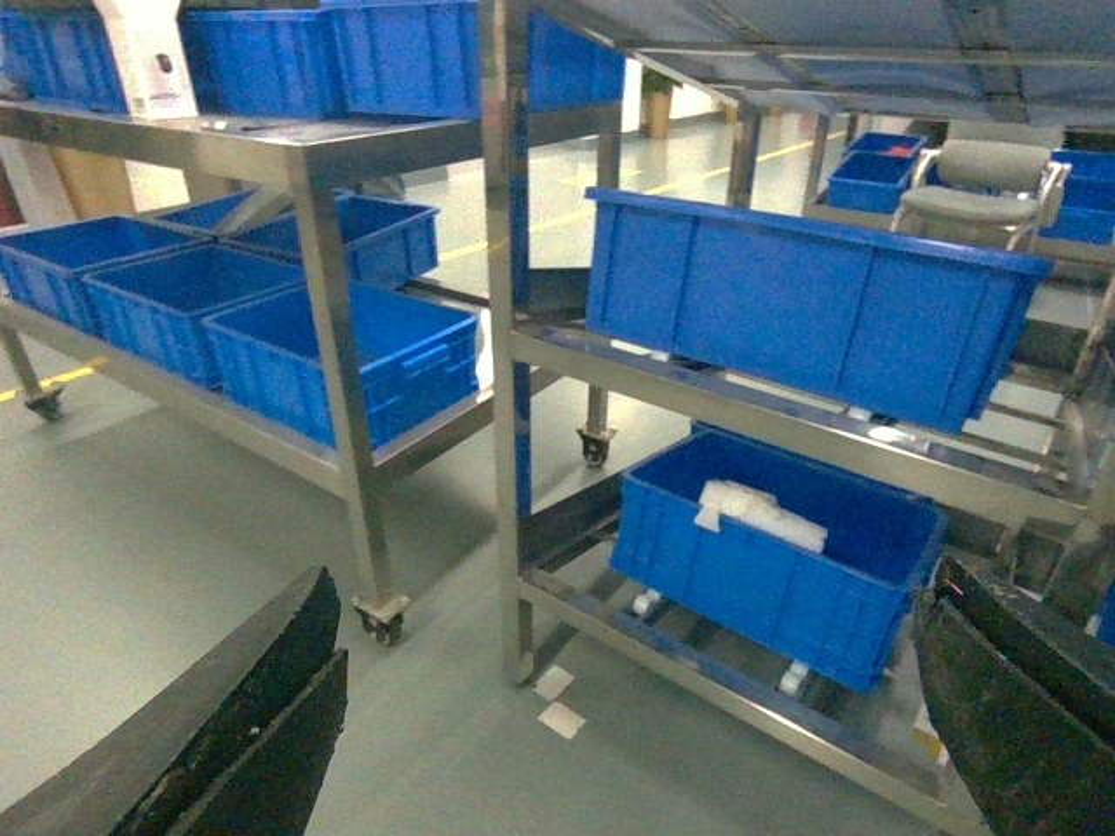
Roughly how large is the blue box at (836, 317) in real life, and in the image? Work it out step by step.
True span ≈ 45.9 cm
Edges: (591, 277), (1012, 347)
Apparent span = sqrt((1012 - 591)^2 + (347 - 277)^2) = 427 px
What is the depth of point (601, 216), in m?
0.841
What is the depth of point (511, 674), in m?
1.247
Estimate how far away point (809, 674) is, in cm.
96.4
